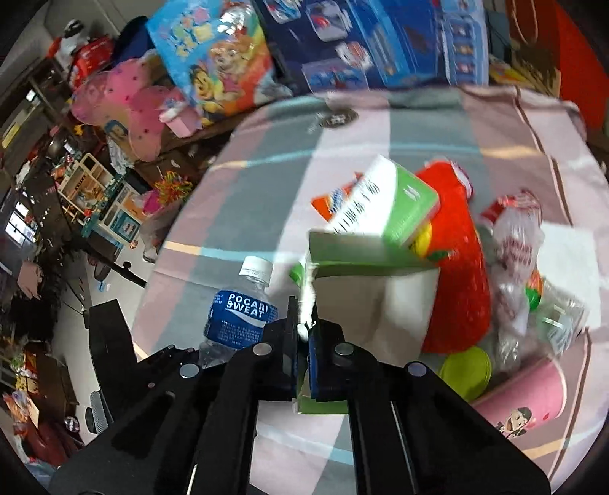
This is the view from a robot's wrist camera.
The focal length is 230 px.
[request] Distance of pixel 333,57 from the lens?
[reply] approximately 34.7 cm
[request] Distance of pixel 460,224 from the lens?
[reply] approximately 17.4 cm
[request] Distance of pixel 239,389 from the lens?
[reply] approximately 5.8 cm
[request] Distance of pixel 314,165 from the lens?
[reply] approximately 37.7 cm
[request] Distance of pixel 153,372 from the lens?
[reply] approximately 15.5 cm
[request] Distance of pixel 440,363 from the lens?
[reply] approximately 17.3 cm
